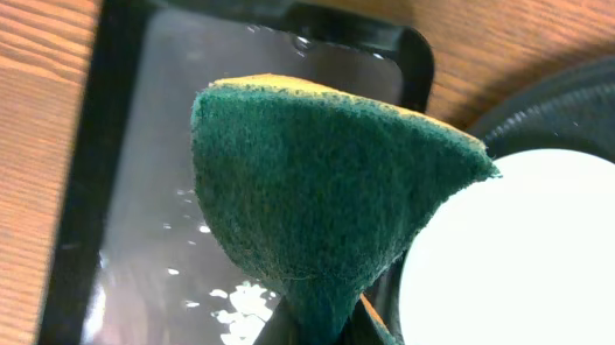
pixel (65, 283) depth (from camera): 22.7 cm
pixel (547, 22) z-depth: 24.6 cm
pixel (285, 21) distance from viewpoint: 24.0 cm
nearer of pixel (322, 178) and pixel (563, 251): pixel (322, 178)
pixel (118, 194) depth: 25.2 cm
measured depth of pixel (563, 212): 24.6 cm
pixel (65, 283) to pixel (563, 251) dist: 31.8 cm
